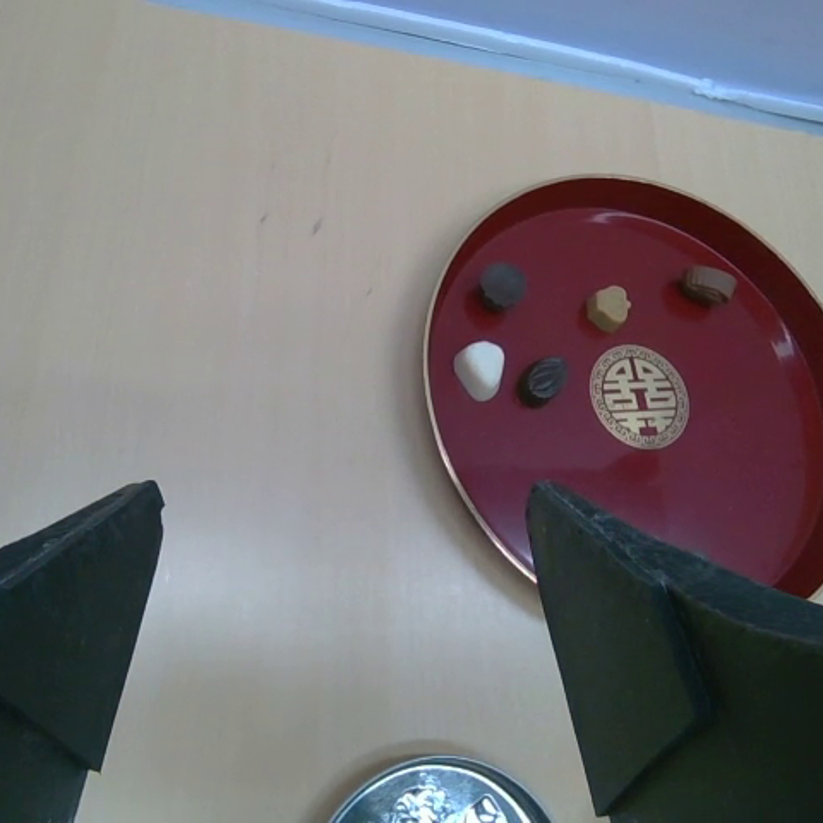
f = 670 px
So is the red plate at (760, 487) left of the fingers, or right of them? right
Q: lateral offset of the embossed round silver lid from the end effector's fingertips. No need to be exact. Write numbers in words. right: three centimetres
